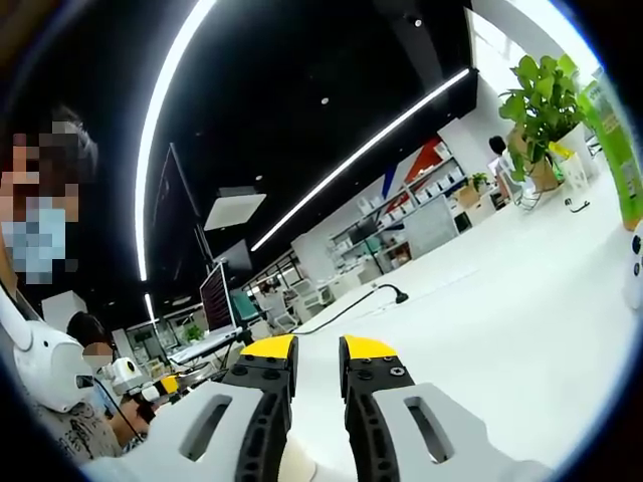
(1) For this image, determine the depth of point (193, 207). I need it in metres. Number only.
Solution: 0.60
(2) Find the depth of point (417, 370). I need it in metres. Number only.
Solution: 0.20
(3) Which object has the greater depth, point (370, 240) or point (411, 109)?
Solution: point (370, 240)
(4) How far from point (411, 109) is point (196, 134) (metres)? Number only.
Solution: 3.22
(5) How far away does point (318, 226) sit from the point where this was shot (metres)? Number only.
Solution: 5.58
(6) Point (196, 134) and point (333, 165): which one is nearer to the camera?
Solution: point (196, 134)
